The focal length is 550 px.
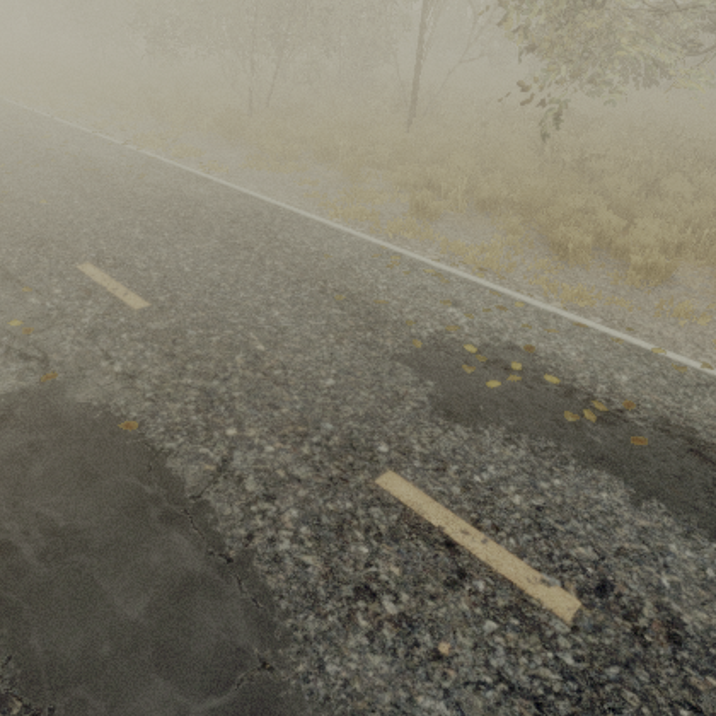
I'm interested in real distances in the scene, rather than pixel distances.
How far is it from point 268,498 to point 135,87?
19241 millimetres

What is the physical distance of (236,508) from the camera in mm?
3626

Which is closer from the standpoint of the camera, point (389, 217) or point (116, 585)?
point (116, 585)

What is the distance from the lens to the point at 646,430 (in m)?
4.55

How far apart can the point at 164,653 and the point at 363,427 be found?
216 cm

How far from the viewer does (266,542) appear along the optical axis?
3.40m

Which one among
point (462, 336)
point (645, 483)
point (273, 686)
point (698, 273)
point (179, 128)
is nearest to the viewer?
point (273, 686)

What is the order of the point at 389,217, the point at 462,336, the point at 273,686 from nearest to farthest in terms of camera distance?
the point at 273,686, the point at 462,336, the point at 389,217

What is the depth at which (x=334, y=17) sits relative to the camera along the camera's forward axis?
54.4ft

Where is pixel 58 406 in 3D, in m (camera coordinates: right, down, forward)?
(-2.47, 0.41, 4.48)

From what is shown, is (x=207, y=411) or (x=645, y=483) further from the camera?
(x=207, y=411)

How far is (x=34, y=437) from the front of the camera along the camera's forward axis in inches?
164

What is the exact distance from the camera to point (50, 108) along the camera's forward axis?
1654 cm

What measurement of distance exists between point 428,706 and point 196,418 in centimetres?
273

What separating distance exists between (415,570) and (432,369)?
7.41 feet

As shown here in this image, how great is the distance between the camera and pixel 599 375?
526 centimetres

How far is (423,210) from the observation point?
9610 millimetres

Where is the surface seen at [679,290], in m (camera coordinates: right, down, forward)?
(4.36, -0.89, 7.49)

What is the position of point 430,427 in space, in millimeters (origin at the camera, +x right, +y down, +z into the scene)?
(589, 573, 4423)

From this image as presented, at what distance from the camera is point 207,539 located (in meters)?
3.41

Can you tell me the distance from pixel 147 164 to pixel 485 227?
22.2ft

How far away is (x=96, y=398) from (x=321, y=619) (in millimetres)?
2804

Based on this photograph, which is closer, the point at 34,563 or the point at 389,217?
the point at 34,563
